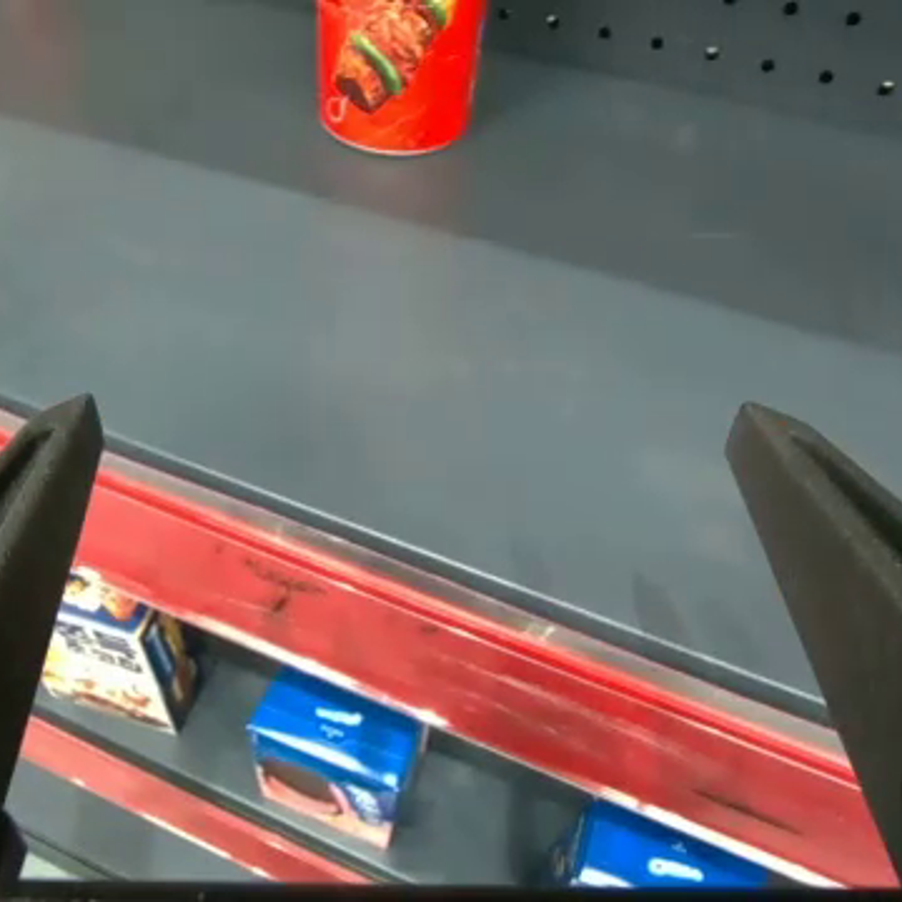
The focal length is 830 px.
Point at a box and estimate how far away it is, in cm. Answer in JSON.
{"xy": [342, 747], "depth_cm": 47.0}
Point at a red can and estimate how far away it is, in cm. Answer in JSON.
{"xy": [397, 51], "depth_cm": 33.3}
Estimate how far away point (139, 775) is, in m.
0.577
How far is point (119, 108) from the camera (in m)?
0.377
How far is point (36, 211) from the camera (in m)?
0.328
